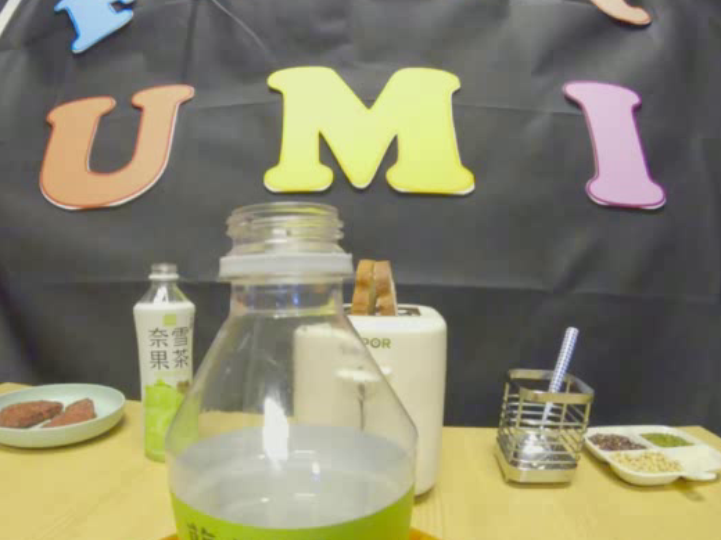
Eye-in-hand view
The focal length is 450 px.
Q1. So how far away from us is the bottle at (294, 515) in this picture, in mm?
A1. 77 mm

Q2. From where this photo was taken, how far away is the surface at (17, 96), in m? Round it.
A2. 0.70 m

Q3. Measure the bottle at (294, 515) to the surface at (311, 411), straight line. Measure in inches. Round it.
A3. 1 in

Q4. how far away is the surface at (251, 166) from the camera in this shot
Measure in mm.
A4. 681 mm

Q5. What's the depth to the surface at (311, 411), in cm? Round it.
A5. 9 cm

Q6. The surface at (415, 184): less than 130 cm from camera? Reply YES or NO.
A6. YES

